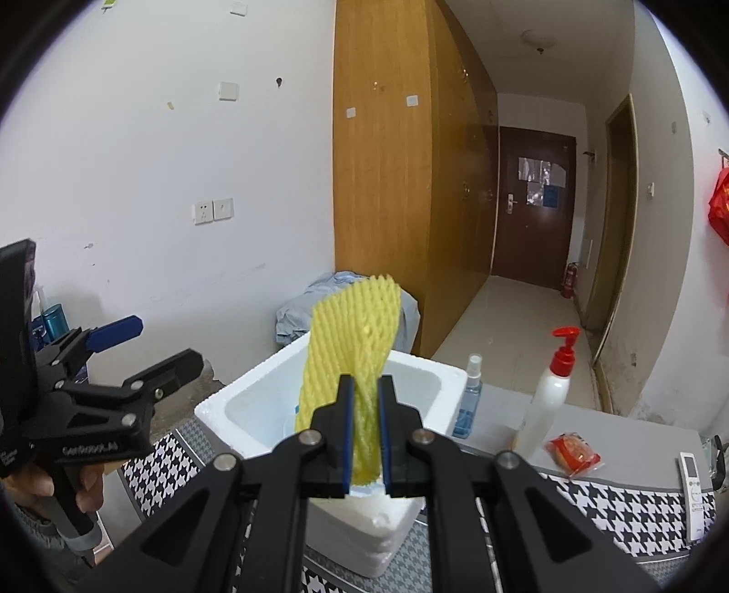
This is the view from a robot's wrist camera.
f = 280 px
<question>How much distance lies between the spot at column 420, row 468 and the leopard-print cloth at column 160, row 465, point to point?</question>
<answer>not found</answer>
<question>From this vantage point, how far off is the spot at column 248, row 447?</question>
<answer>about 16.2 centimetres</answer>
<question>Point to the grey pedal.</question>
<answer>grey pedal not visible</answer>
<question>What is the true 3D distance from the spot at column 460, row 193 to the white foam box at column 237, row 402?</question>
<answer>about 181.3 centimetres</answer>
